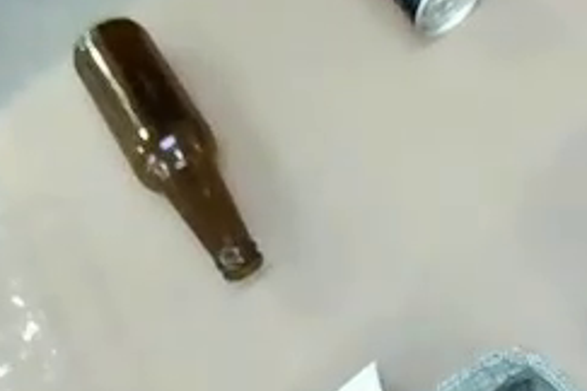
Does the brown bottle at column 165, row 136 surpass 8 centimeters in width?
No.
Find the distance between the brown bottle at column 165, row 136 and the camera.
20.0 inches.
